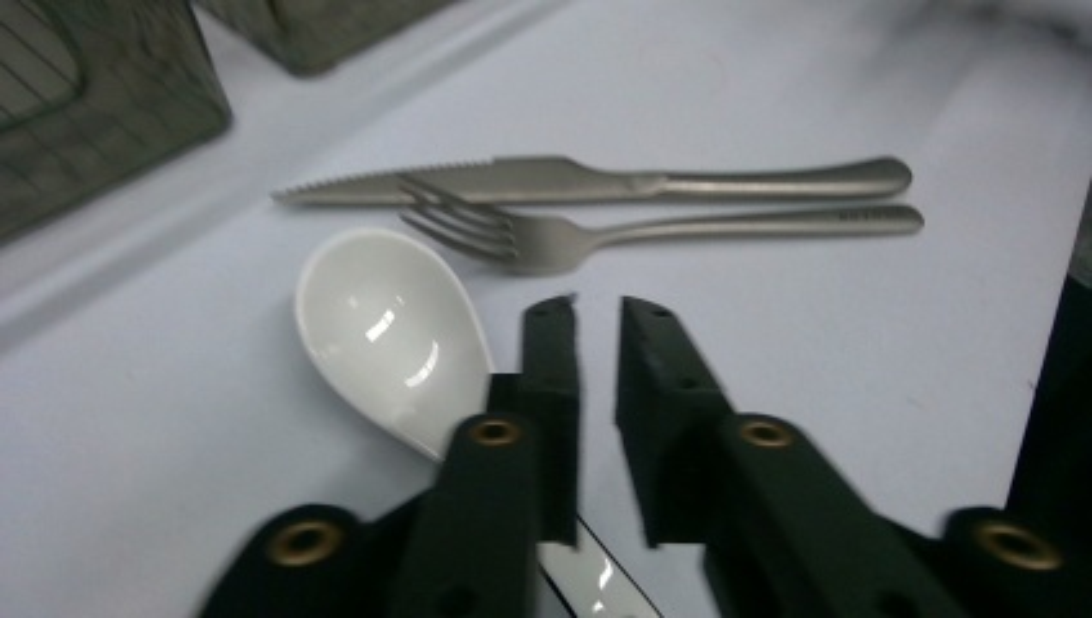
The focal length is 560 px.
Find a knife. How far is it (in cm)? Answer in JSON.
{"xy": [521, 178], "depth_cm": 19.2}
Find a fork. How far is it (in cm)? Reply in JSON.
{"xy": [536, 245], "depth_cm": 17.9}
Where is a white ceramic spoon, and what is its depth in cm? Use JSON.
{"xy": [387, 325], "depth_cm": 14.8}
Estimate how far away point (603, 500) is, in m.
0.143
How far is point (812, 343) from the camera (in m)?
0.177
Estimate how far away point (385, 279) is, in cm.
15.0
